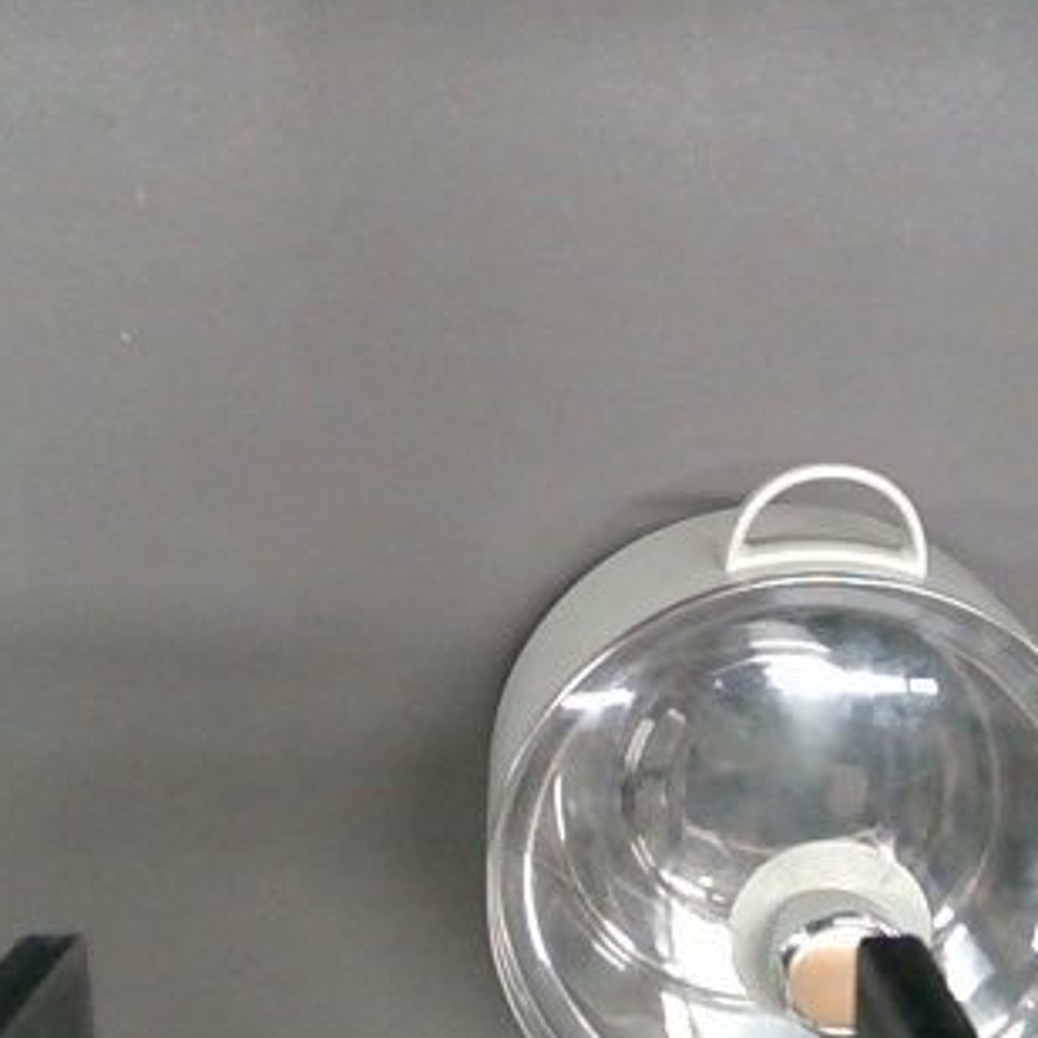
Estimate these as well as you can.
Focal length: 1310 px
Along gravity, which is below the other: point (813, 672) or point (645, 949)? Point (813, 672) is lower.
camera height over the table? It's 57.1 centimetres up.
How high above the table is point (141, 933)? It's 0.0 centimetres up.
